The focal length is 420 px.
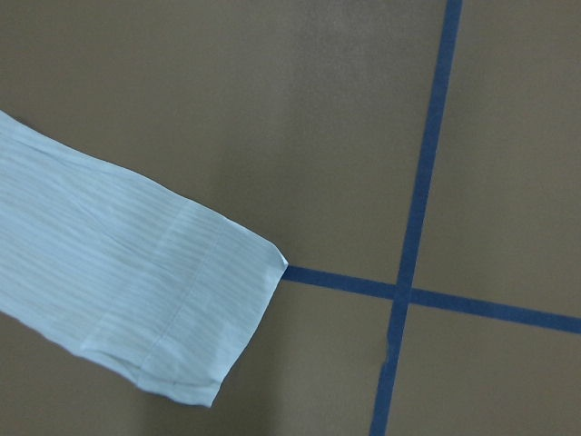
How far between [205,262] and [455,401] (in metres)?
0.18

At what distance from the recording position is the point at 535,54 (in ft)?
0.89

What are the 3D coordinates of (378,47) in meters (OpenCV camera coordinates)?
(0.056, -0.110, 0.273)

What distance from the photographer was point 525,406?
268 mm

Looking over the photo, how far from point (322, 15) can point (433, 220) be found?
15.1 centimetres

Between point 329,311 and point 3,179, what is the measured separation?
0.764 ft

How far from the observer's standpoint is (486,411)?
0.881 ft

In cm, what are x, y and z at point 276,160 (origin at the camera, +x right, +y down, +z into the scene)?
(-1.0, -3.7, 27.4)

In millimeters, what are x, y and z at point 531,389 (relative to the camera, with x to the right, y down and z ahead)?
(154, 111, 268)

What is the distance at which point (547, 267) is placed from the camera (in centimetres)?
26.8

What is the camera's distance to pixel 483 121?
27.0 centimetres

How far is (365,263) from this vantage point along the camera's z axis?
271mm

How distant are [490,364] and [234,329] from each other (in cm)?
16.6

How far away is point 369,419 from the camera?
10.65 inches

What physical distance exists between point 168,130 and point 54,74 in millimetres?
86

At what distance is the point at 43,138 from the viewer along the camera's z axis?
10.95 inches

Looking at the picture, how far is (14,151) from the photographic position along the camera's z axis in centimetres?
27.8

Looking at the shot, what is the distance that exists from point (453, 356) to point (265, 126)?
0.629 ft
